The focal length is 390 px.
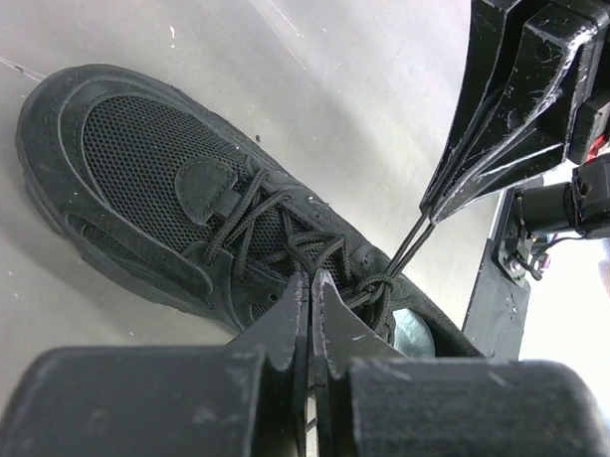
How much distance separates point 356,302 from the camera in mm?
167

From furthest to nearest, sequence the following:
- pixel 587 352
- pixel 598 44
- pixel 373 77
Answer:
pixel 587 352 > pixel 373 77 > pixel 598 44

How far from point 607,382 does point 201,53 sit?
796 millimetres

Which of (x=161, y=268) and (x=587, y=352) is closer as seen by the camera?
(x=161, y=268)

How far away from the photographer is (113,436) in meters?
0.029

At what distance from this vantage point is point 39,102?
0.145 meters

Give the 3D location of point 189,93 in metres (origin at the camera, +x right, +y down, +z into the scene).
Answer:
(-0.072, -0.084, 0.242)

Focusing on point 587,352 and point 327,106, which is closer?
point 327,106

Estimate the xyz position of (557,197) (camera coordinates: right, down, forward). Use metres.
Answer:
(0.299, -0.037, 0.453)

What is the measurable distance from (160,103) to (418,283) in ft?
0.922

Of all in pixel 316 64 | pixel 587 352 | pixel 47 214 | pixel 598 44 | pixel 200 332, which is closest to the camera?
pixel 598 44

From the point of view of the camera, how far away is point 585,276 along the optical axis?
0.653 metres

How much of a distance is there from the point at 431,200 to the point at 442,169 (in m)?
0.019

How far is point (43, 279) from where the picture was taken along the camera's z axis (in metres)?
0.183

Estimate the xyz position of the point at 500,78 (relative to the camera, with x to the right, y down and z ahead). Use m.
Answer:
(0.090, -0.069, 0.177)

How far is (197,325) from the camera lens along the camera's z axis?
8.92 inches

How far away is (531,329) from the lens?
1.636 ft

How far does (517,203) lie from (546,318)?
176 mm

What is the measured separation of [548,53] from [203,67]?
7.62 inches

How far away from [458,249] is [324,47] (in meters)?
0.248

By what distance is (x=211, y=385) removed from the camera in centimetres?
3.2

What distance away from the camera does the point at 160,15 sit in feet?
0.776
